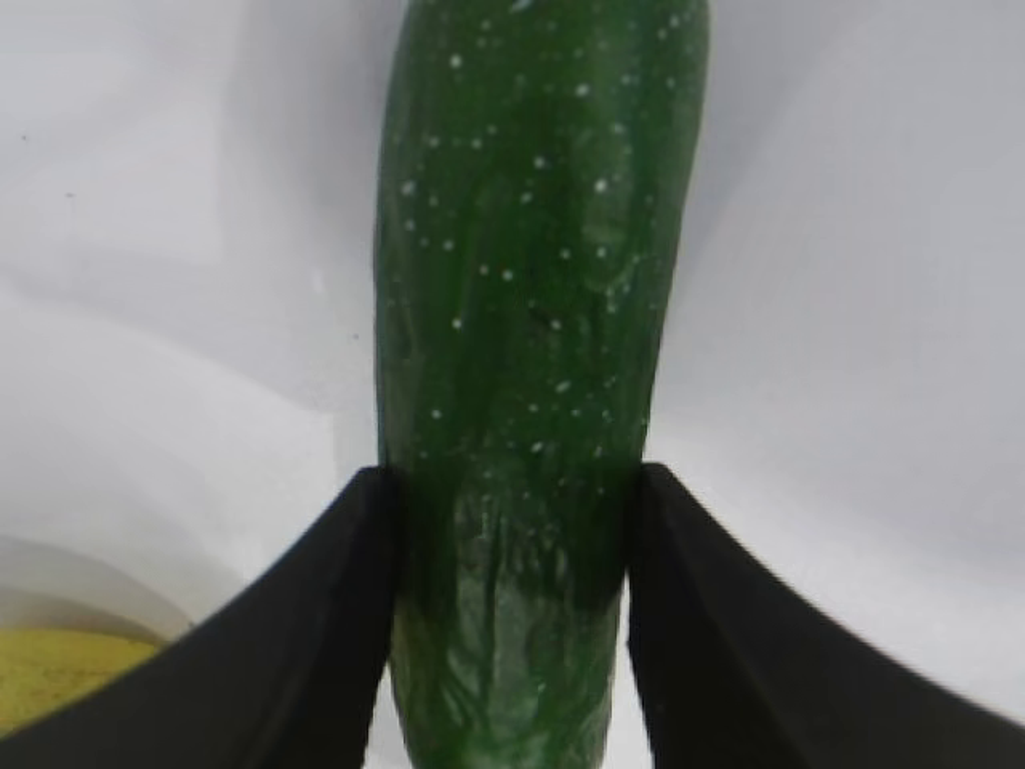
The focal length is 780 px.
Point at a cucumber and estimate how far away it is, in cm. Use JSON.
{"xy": [542, 119], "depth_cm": 9.1}
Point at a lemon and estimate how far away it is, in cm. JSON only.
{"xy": [52, 668], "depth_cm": 15.4}
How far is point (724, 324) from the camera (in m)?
0.137
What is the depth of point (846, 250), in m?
0.132
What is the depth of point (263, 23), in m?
0.124
